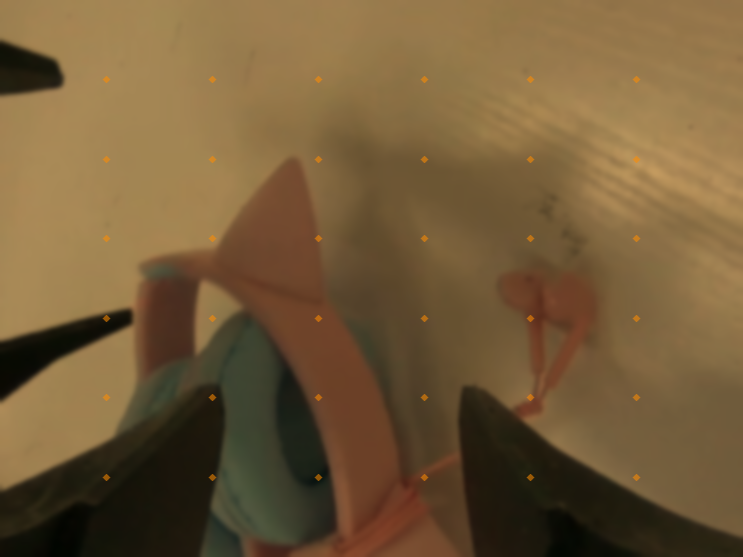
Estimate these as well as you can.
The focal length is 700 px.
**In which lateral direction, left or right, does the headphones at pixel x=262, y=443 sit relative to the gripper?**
Left.

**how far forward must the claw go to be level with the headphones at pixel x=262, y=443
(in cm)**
Approx. 3.3cm.

